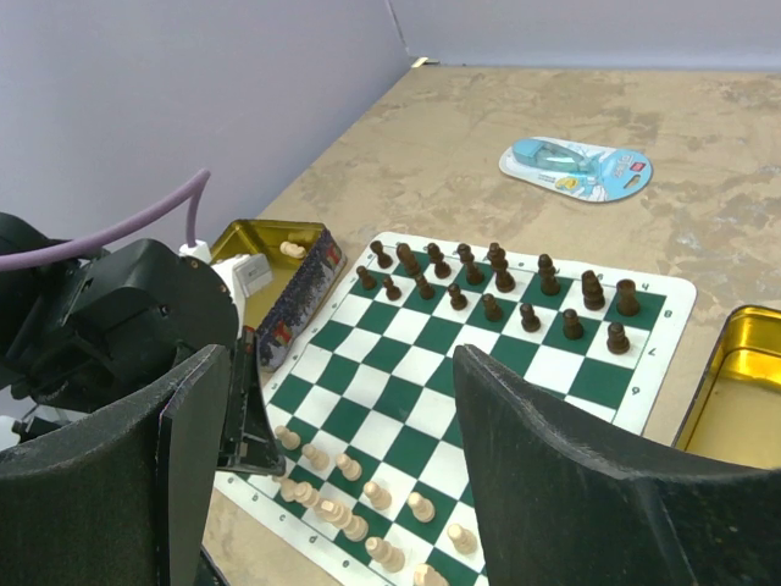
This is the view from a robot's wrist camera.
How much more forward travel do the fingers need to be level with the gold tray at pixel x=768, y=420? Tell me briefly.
About 7 cm.
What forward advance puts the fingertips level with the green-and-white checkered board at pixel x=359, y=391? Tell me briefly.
I'd say 16 cm.
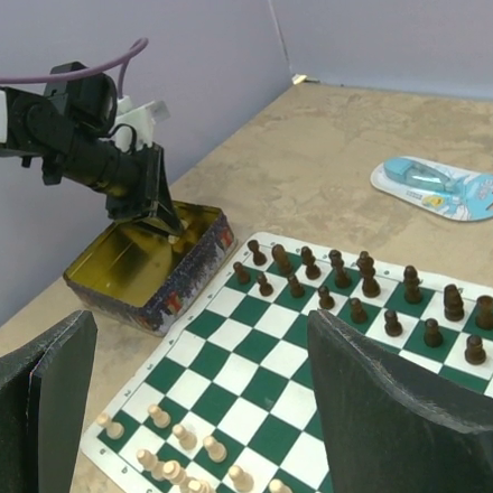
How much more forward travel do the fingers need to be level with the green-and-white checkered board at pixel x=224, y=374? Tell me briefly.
About 14 cm.
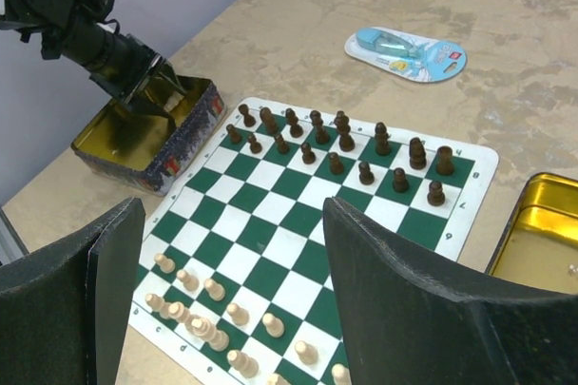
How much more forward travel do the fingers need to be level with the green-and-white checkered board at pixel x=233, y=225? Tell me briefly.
About 16 cm.
